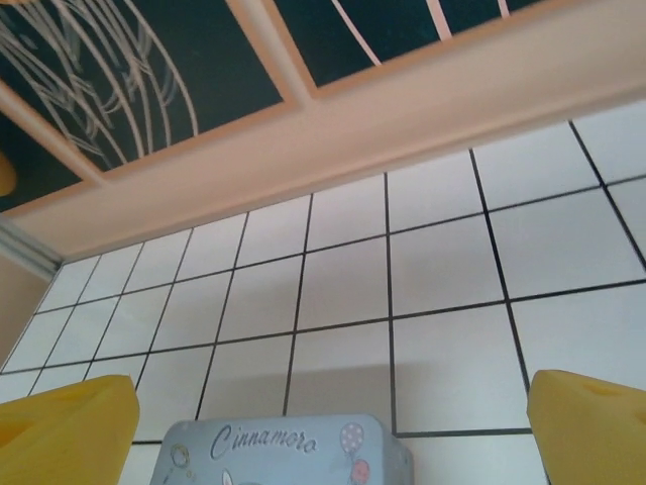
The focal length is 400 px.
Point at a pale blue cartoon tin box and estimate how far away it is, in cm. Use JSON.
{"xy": [344, 449], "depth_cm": 23.7}
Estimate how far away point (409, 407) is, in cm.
31.0
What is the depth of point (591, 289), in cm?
30.3
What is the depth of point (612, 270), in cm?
30.5
